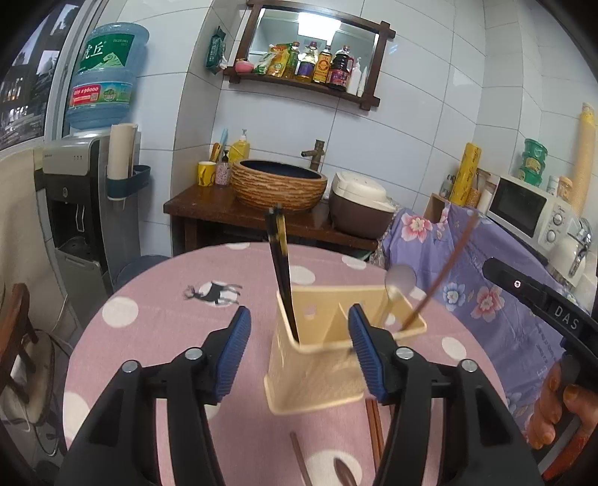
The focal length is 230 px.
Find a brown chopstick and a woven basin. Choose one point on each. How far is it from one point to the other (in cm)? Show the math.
Brown chopstick: pixel (293, 436), depth ≈ 20.2 cm
Woven basin: pixel (262, 184), depth ≈ 73.3 cm
Gap in the image plane ≈ 44.9 cm
Depth gap = 73.3 - 20.2 = 53.1 cm
Distance = sqrt(gap in the image plane^2 + depth gap^2) = sqrt(44.9^2 + 53.1^2) = 69.5 cm
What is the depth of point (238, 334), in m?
0.099
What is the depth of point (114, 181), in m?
0.494
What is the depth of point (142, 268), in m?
0.745
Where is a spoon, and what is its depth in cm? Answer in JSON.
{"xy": [401, 279], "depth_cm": 23.0}
